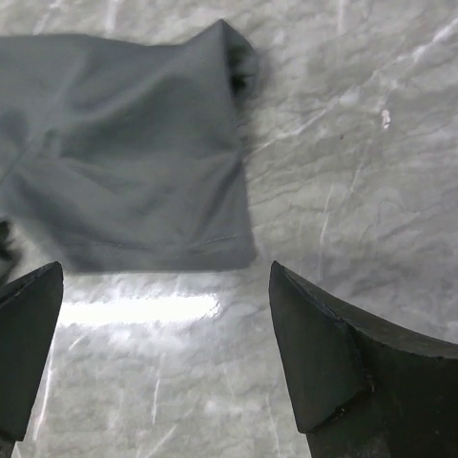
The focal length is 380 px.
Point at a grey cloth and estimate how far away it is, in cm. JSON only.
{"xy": [98, 143], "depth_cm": 21.0}
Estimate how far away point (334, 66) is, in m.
0.18
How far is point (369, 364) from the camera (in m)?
0.07
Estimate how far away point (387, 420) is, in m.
0.07
